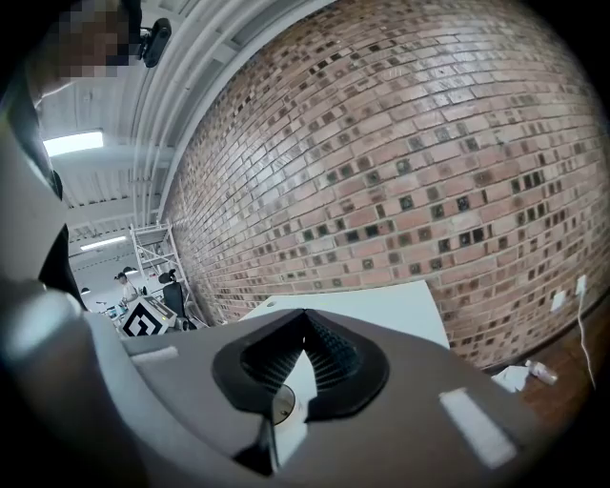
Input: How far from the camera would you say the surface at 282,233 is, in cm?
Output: approximately 70.0 centimeters
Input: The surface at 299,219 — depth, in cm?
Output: approximately 63.6 centimeters
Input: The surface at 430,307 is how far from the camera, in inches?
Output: approximately 11.9 inches
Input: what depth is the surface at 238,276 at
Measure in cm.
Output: approximately 98.7 centimeters
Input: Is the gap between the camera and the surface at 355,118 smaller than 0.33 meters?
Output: no
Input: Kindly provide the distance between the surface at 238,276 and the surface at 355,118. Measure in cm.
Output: approximately 114.1 centimeters
